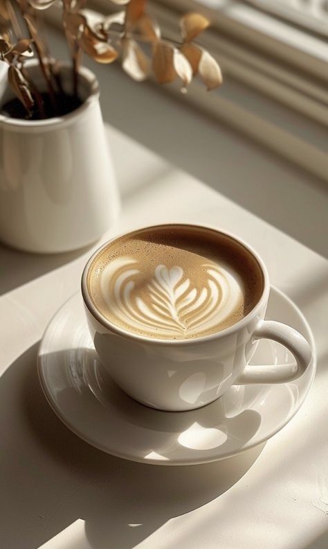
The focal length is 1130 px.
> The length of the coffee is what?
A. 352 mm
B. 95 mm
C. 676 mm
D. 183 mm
B
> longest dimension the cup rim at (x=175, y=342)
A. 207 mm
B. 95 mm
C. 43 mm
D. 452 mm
B
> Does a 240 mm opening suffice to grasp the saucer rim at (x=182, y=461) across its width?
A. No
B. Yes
B
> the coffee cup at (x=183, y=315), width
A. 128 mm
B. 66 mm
A
